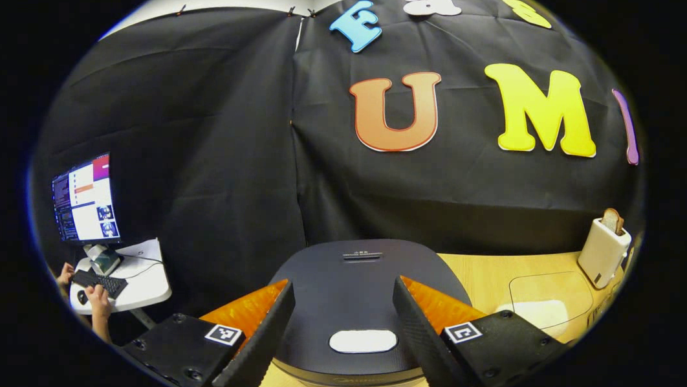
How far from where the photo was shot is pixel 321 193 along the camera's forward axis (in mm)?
767

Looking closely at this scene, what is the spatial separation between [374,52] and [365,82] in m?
0.155

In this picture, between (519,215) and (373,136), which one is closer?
(519,215)

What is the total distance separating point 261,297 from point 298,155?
717mm

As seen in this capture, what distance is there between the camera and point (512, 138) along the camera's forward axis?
37.0 cm

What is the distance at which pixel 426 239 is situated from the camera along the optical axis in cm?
57.2

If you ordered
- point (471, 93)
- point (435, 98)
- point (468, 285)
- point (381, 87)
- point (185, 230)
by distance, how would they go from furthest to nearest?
point (185, 230) → point (381, 87) → point (435, 98) → point (471, 93) → point (468, 285)

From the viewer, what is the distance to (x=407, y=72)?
1.690ft

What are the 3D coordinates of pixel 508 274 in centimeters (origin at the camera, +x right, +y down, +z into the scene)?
(40.8, 22.5, 34.8)

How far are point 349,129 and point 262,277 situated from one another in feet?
2.470

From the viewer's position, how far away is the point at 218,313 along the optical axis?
0.264ft

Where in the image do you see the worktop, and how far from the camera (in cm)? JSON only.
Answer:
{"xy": [484, 272], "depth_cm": 38.7}

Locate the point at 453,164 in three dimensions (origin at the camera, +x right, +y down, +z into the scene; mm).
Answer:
(292, -88, 484)

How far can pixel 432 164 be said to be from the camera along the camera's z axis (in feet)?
1.696

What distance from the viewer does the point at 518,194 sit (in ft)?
1.261

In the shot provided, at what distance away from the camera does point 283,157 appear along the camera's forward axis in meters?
0.757

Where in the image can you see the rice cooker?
(354,297)

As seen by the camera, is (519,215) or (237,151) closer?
(519,215)

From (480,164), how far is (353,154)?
15.20 inches
